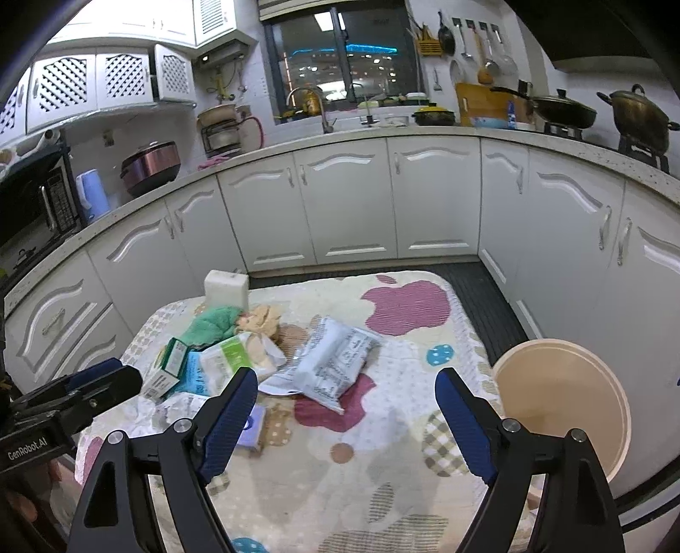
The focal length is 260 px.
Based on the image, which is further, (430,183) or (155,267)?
(430,183)

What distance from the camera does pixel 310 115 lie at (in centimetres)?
144.8

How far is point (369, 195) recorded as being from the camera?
4.032 feet

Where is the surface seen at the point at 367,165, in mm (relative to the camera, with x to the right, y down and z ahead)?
(124, -656, 1133)

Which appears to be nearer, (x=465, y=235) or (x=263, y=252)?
(x=465, y=235)

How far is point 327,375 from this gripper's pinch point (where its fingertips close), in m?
0.117

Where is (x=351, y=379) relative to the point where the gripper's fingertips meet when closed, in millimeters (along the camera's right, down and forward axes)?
(9, 42, 131)

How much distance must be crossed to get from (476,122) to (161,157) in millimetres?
1487

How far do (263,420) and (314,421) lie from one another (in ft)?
0.166

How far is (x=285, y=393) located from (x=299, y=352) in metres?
0.085

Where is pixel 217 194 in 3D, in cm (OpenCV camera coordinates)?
(-68.3, -59.4, 124.0)

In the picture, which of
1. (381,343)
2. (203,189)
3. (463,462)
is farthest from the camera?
(203,189)

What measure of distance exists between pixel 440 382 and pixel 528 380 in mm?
391

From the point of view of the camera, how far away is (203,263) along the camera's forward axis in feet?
3.751

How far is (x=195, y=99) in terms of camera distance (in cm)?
108.6

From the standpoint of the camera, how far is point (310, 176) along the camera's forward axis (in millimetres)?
1195

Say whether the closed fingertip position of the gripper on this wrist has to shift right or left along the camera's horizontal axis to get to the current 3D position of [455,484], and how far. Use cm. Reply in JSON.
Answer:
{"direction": "right", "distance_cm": 9.1}

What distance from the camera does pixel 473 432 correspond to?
2.81 inches

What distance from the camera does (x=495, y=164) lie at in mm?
882

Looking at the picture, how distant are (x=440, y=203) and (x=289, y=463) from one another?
1308mm

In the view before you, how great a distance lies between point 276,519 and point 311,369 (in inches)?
5.73

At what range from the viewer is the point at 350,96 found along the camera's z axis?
142.4cm

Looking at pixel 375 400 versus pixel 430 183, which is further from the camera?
pixel 430 183

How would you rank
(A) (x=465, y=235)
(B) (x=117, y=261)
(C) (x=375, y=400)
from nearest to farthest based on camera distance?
(C) (x=375, y=400), (B) (x=117, y=261), (A) (x=465, y=235)

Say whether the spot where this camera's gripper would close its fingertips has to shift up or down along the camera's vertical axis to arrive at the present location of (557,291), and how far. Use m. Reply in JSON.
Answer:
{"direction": "up", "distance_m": 0.070}

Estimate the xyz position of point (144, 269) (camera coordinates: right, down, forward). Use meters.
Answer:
(-0.736, -0.121, 0.771)

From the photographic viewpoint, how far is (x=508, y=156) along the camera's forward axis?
747mm
